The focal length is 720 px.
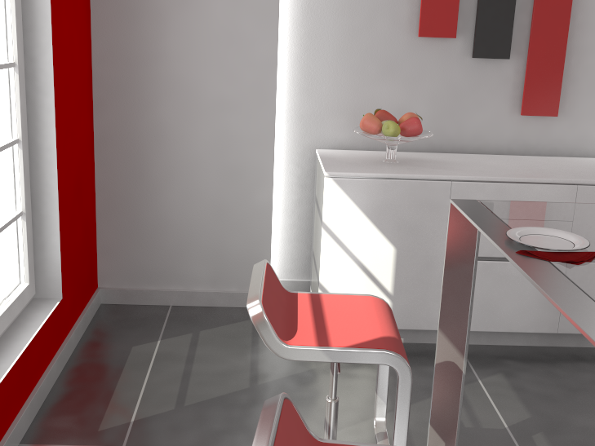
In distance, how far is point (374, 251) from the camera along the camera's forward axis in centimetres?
350

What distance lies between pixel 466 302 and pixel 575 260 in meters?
0.70

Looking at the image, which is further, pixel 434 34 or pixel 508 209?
pixel 434 34

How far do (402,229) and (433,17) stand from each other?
3.90 feet

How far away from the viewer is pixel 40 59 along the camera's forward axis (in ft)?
9.77

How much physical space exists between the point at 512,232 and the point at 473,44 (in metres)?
2.12

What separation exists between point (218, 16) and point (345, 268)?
1419 mm

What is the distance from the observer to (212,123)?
3.77 metres

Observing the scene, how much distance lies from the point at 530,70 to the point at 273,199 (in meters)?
1.57

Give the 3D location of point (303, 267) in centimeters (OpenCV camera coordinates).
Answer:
(3, 26, 423)

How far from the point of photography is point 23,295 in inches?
120

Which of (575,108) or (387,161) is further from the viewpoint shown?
(575,108)

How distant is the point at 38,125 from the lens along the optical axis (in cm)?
305

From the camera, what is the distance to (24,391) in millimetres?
2783

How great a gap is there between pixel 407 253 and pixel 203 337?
3.61 feet

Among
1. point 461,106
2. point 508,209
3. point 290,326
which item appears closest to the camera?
point 290,326

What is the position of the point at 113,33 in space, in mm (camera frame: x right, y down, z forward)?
(-936, -965, 3624)

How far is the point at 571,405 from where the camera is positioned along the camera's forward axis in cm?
316

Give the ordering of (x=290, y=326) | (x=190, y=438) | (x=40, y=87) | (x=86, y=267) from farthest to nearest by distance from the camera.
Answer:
(x=86, y=267) → (x=40, y=87) → (x=190, y=438) → (x=290, y=326)

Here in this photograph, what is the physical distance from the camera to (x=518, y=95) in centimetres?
401

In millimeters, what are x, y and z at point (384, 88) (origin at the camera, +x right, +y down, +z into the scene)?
(475, -741, 3966)

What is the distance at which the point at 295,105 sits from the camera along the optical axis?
3970 millimetres

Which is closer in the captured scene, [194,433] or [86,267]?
[194,433]
